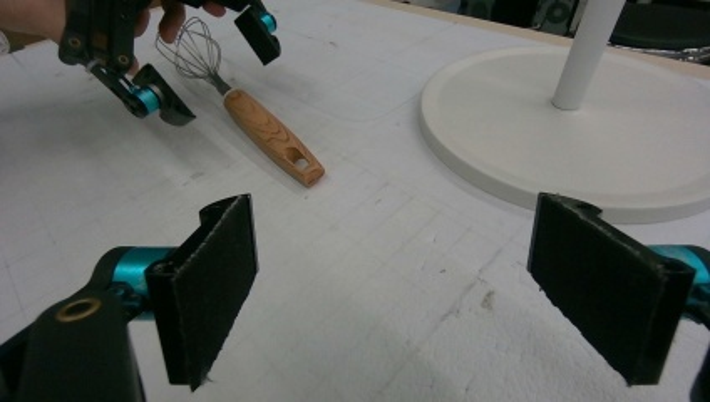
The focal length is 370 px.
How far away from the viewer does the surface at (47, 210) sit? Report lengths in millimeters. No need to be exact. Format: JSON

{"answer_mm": 237}

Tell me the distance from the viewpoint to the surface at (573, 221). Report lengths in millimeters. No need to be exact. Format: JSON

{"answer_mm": 84}

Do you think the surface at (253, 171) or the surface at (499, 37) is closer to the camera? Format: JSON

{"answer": "surface at (253, 171)"}

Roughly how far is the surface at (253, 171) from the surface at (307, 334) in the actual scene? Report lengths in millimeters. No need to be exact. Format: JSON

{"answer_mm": 127}

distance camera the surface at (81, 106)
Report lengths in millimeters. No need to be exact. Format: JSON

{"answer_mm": 339}

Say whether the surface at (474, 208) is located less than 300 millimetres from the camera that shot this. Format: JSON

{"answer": true}

